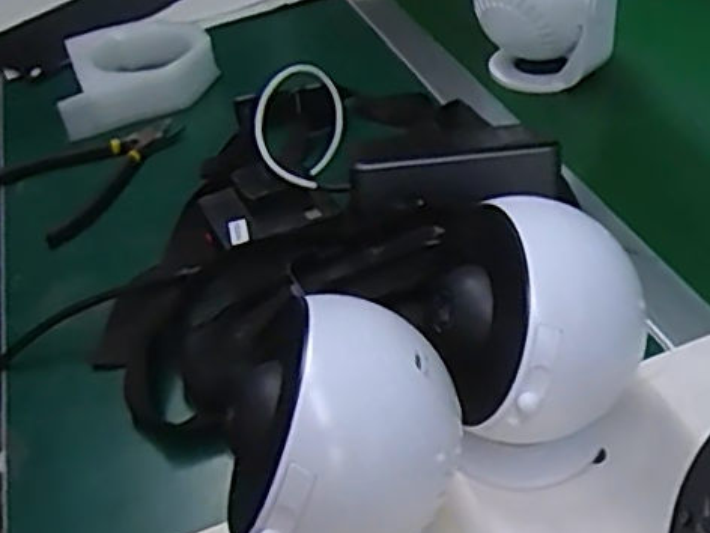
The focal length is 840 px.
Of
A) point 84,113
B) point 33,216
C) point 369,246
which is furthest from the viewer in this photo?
point 84,113

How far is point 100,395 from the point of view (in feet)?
1.581

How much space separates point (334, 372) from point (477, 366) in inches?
2.65

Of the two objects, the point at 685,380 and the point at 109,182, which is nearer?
the point at 685,380

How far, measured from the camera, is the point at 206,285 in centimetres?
49.7

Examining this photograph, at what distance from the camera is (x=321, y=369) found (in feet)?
1.037

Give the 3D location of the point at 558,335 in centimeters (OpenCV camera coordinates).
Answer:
(7.9, 2.7, 32.6)

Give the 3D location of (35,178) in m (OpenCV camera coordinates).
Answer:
(-0.247, -0.068, 0.655)

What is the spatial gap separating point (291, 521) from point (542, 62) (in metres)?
0.501

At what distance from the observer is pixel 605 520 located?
14.84 inches

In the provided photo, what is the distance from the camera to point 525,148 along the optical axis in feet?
1.649

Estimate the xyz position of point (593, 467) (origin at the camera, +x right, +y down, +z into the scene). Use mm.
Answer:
(113, 95, 395)

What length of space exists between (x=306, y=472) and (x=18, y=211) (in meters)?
0.432

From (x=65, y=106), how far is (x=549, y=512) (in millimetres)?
510

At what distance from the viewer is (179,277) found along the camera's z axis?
0.505m

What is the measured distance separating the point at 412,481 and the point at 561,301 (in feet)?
0.300

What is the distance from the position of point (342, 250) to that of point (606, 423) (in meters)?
0.177

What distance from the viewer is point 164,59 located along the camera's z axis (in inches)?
28.35

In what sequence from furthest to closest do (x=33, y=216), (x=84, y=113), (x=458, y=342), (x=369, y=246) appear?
(x=84, y=113), (x=33, y=216), (x=369, y=246), (x=458, y=342)

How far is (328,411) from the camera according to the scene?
1.028ft

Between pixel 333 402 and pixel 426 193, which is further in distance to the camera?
pixel 426 193

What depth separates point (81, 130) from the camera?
0.715m

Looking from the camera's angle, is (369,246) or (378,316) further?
(369,246)
